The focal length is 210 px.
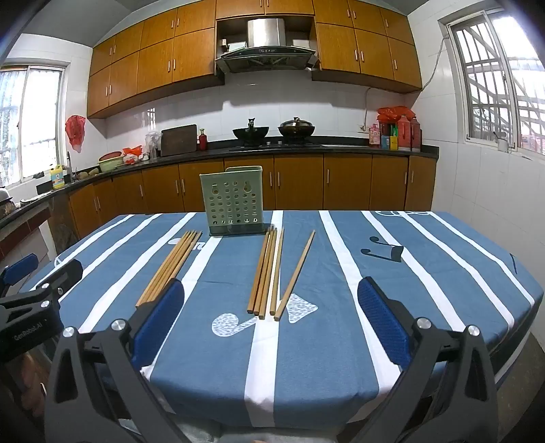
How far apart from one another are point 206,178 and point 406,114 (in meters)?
2.13

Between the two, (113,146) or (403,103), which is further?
(113,146)

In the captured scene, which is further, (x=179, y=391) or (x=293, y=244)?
(x=293, y=244)

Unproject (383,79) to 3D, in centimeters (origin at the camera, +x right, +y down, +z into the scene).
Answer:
(105.9, -134.5, 142.6)

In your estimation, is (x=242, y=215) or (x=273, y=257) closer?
(x=273, y=257)

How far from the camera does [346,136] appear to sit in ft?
6.34

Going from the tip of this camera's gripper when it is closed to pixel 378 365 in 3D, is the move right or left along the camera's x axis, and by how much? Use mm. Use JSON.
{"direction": "right", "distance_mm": 109}

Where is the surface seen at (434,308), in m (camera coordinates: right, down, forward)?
(0.229, 0.121, 0.208)

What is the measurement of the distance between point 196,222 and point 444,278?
22.98 inches

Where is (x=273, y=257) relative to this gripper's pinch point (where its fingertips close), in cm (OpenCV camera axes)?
(0.1, 2.5, 23.7)

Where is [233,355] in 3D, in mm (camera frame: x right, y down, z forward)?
(-41, 141, 186)

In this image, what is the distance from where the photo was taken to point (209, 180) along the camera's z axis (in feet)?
1.35

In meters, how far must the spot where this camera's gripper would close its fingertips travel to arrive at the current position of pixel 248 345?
0.12

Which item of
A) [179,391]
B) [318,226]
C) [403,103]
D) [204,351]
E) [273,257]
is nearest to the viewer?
[179,391]

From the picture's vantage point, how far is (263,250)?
388mm

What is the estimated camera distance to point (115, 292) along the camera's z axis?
0.866 feet

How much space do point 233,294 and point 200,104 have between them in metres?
2.12

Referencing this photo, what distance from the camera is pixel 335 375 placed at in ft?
0.52

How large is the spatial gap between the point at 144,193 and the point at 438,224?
1949 mm

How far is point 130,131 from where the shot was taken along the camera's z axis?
187.1 cm

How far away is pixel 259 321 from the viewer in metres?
0.23

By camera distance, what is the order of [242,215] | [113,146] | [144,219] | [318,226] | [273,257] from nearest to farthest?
[273,257], [242,215], [318,226], [144,219], [113,146]

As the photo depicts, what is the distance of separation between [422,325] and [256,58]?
1952 mm

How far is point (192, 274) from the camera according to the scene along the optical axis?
327 millimetres

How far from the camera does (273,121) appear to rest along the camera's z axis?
1.89 m

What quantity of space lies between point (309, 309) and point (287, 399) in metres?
0.12

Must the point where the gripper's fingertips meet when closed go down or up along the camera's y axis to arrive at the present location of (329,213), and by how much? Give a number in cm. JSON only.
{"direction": "up", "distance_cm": 6.0}
